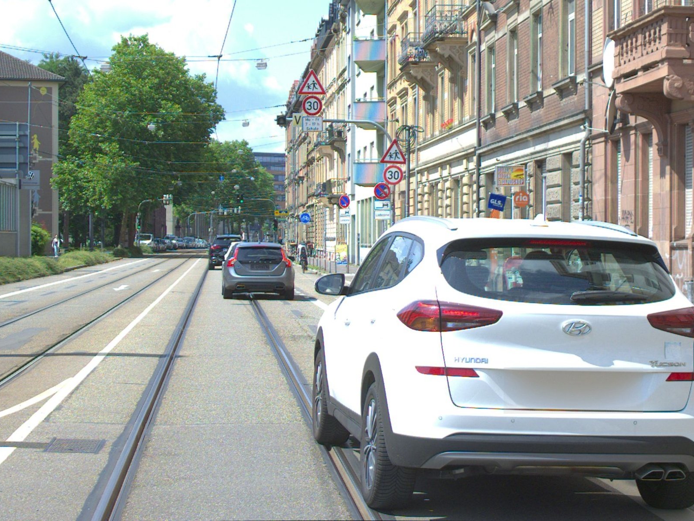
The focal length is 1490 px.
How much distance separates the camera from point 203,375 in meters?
16.4

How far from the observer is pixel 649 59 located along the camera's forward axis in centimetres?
2413

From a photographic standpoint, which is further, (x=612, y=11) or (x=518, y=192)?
(x=518, y=192)

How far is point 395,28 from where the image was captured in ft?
233

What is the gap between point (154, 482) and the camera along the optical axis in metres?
9.08

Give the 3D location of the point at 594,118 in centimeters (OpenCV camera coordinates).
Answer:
(507, -289, 3049)

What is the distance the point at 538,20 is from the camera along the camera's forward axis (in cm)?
3672

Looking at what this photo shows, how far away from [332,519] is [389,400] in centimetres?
71

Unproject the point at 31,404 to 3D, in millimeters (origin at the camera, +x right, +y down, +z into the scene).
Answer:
(-2783, 1260, 13081)

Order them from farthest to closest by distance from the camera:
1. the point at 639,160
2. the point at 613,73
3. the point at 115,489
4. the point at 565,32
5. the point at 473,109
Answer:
the point at 473,109
the point at 565,32
the point at 613,73
the point at 639,160
the point at 115,489

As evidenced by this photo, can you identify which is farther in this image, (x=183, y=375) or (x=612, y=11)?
(x=612, y=11)

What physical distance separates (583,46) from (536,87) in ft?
13.5

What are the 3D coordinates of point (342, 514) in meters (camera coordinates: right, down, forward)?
(-0.03, 1.38, 8.17)

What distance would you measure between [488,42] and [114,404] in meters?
32.1

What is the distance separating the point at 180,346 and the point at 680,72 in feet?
28.0

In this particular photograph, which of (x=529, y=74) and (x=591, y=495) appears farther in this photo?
(x=529, y=74)

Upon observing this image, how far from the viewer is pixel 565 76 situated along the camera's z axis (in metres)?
33.7

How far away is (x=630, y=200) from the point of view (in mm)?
29178

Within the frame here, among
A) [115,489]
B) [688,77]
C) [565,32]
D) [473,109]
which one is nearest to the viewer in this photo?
[115,489]

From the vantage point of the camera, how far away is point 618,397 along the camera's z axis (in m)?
7.25

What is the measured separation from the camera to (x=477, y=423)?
7210 mm

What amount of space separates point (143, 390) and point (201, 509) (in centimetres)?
635

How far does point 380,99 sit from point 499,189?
36.4 meters
